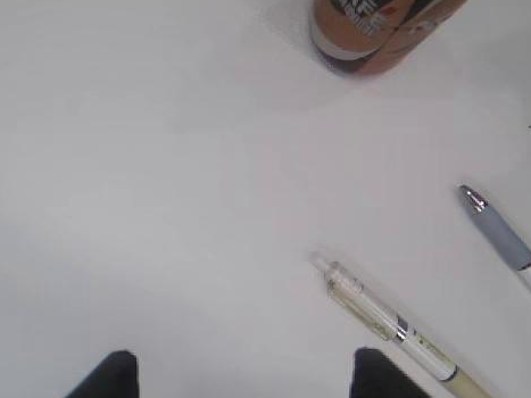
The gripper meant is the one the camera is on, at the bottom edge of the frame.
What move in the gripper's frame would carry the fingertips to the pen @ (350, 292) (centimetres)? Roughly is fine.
right by 6, down by 5, forward by 16
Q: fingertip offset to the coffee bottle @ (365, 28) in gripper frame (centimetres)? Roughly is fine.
right by 5, up by 7, forward by 17
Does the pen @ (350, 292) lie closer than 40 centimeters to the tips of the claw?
yes
